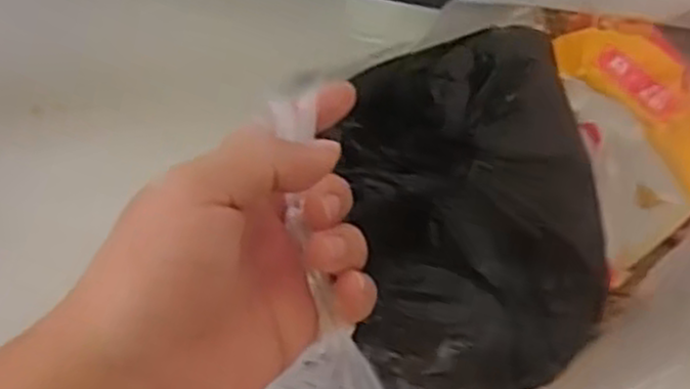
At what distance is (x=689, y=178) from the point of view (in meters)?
0.488

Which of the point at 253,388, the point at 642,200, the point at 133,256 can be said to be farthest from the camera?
the point at 642,200

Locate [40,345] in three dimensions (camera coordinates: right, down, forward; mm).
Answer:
(-88, 44, 236)

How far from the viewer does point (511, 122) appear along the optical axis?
46.0 centimetres

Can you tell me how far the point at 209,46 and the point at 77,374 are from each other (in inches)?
42.44

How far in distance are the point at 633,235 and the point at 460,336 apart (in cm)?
19.9

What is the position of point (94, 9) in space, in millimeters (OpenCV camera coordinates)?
(-344, -254, 1138)

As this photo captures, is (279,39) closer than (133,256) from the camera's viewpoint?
No

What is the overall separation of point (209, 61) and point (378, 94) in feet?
2.876

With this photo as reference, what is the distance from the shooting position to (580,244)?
1.501 ft

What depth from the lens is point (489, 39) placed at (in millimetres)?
477

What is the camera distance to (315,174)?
277 mm

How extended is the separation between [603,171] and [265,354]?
34.1cm

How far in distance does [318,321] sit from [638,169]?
314mm

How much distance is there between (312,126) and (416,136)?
0.469 ft

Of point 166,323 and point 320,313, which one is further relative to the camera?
point 320,313

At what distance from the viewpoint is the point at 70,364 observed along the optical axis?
0.233m

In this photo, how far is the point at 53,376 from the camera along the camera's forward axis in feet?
0.752

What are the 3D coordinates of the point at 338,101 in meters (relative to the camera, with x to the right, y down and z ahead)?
(-0.003, -0.038, 0.333)

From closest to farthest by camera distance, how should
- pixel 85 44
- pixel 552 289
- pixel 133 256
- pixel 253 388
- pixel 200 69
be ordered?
pixel 133 256, pixel 253 388, pixel 552 289, pixel 85 44, pixel 200 69

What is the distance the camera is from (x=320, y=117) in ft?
1.077

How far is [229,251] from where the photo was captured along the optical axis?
0.264m

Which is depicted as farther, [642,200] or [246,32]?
[246,32]
